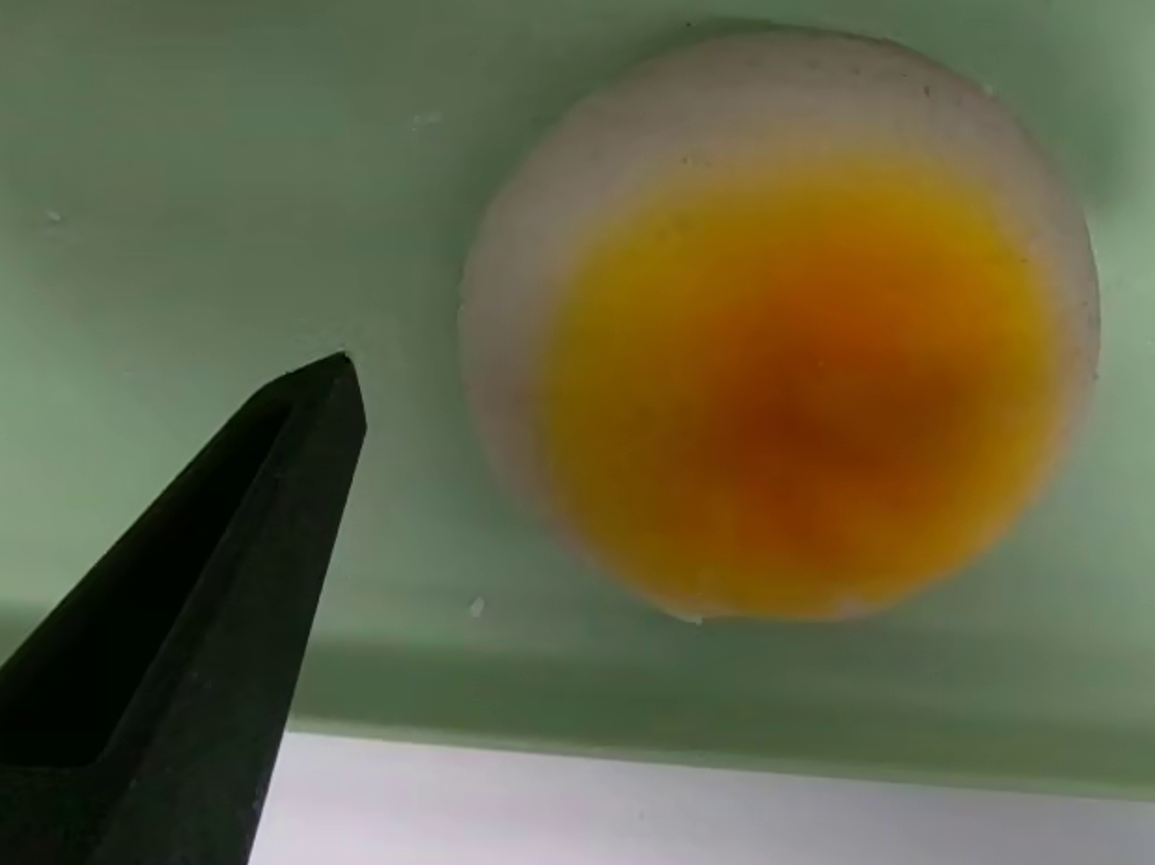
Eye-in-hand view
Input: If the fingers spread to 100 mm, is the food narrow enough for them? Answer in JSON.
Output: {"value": true}
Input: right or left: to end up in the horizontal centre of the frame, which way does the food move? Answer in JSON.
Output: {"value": "left"}
